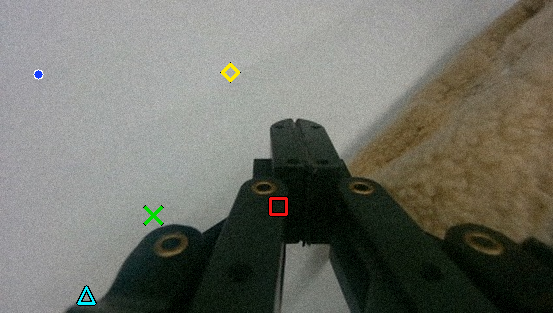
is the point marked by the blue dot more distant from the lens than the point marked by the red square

Yes

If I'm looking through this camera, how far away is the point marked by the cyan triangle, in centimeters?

12.9 cm

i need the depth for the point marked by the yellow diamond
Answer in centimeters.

22.8 cm

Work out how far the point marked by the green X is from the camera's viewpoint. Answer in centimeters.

15.4 cm

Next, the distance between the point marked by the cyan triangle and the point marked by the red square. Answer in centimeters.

11.6 cm

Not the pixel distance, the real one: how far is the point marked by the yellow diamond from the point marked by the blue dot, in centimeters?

13.4 cm

